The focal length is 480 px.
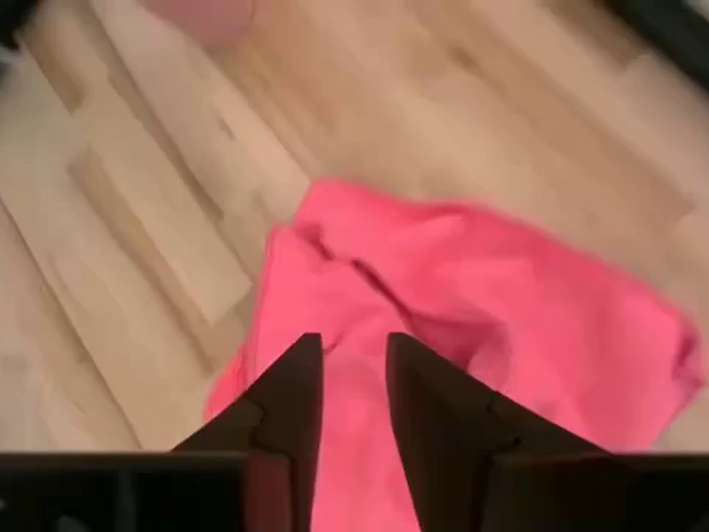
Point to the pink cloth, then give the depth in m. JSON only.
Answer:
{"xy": [482, 309], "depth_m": 0.243}

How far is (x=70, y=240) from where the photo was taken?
1.147 ft

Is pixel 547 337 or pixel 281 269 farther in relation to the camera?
pixel 281 269

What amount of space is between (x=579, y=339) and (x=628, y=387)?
0.104 feet

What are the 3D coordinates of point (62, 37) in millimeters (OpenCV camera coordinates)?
(-236, -185, 367)

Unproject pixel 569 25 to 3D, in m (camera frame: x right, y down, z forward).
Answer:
(0.119, -0.134, 0.277)

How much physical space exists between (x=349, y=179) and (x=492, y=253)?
0.098 m

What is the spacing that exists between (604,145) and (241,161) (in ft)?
0.712

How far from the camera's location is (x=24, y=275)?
0.358 m

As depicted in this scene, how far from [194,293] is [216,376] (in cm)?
5.8

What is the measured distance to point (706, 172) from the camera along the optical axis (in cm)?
25.5

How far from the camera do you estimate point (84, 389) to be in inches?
13.22

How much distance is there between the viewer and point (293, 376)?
0.266 ft

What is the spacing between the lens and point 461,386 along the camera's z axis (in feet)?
0.261

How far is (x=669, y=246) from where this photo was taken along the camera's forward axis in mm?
256

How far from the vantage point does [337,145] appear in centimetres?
30.4

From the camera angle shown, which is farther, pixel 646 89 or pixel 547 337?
pixel 646 89

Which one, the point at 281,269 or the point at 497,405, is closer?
the point at 497,405
